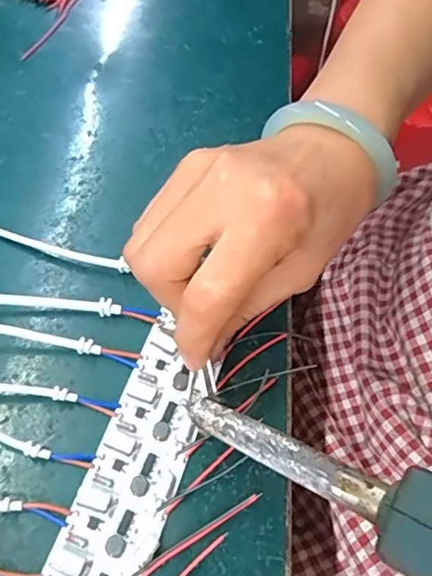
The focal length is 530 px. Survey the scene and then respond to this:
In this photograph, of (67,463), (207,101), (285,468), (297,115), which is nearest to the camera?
(285,468)

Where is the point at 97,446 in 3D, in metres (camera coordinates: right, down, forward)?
(-0.051, 0.068, 0.228)

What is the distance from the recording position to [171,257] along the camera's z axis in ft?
0.681

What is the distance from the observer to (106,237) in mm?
281

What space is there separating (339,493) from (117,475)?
100mm

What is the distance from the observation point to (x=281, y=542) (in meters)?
0.217

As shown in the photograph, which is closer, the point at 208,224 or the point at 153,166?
the point at 208,224

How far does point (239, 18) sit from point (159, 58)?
0.249 feet

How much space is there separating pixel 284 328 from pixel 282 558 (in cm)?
9.9

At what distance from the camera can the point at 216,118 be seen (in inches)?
13.25

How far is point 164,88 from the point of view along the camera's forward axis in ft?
1.132

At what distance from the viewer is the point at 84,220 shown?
11.34 inches

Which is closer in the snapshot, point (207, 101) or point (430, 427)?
point (430, 427)

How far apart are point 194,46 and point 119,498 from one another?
0.297 metres

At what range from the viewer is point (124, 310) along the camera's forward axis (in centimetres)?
25.9

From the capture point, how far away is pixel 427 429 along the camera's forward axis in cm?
31.4

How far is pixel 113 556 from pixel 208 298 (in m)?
0.107

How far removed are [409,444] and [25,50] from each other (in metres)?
0.348

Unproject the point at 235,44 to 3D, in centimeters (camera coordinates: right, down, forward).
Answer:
(1.3, -17.0, 37.6)

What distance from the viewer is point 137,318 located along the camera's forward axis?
261mm

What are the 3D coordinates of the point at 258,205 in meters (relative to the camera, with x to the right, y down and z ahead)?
(0.015, -0.030, 0.194)

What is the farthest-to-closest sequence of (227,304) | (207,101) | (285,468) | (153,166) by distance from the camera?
(207,101)
(153,166)
(227,304)
(285,468)

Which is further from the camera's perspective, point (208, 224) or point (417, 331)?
point (417, 331)
